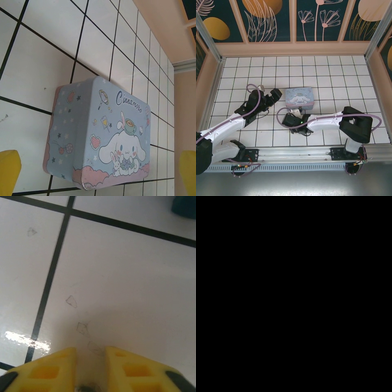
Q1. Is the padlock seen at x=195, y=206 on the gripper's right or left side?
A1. right

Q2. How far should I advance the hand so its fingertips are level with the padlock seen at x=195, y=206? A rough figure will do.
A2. 1 inch

